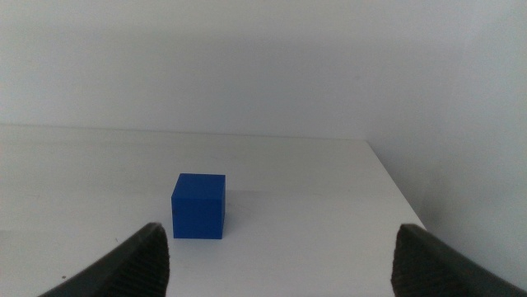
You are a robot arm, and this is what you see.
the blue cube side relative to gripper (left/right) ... left
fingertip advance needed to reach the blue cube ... 23.0 cm
